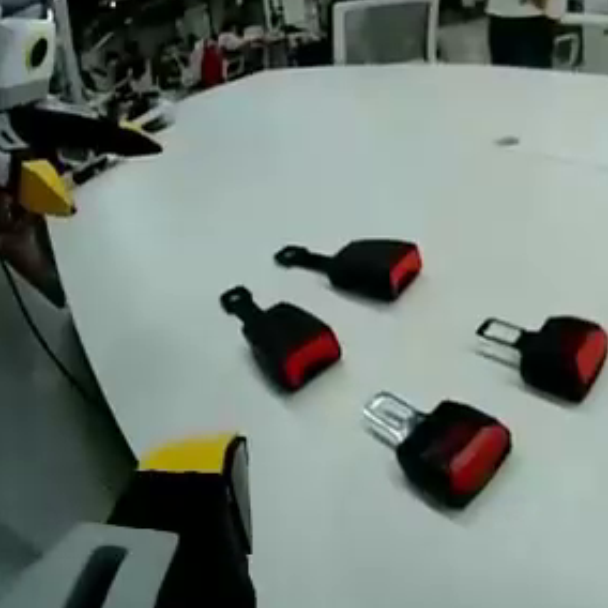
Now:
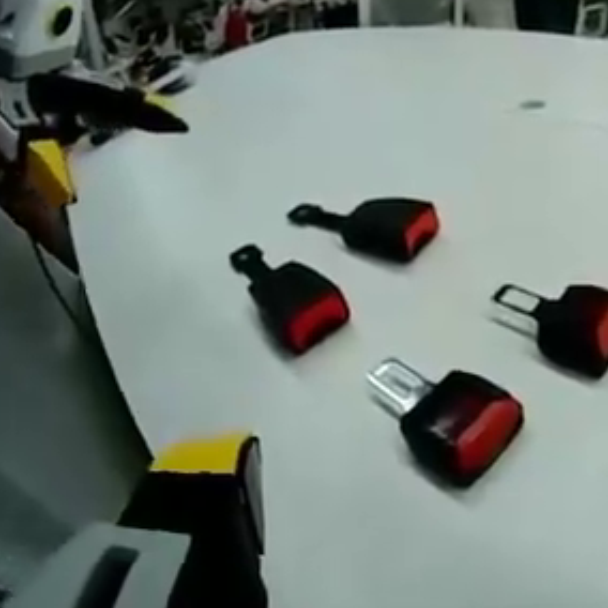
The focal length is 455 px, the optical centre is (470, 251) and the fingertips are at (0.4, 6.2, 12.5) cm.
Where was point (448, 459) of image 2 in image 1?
[443, 483]
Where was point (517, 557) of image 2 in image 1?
[511, 572]
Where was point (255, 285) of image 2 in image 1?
[247, 326]
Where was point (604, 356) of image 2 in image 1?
[584, 382]
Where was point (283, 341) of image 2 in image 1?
[278, 379]
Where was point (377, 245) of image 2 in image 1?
[363, 284]
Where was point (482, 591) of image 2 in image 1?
[481, 605]
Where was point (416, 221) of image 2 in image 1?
[400, 261]
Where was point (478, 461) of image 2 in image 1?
[470, 484]
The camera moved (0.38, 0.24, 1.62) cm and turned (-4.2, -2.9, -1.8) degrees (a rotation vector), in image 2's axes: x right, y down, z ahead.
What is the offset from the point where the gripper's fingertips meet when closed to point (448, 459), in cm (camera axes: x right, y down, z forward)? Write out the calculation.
In image 1: (443, 483)
Lens distortion: too large to triangulate
Depth ≈ 20.4 cm
Right of the camera ≈ -1.0 cm
Down from the camera ≈ 10.1 cm
From the fingertips = (right, down, depth) - fingertips = (-1.0, 10.1, 20.4) - (0.4, 6.2, 12.5) = (-1.4, 3.9, 7.9) cm
Is that point where the fingertips would close? no
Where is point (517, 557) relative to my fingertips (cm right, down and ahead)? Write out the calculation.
In image 1: (511, 572)
Lens distortion: too large to triangulate
Depth ≈ 17.6 cm
Right of the camera ≈ 2.2 cm
Down from the camera ≈ 14.2 cm
From the fingertips = (right, down, depth) - fingertips = (2.2, 14.2, 17.6) - (0.4, 6.2, 12.5) = (1.8, 8.0, 5.1) cm
Is that point where the fingertips would close? no
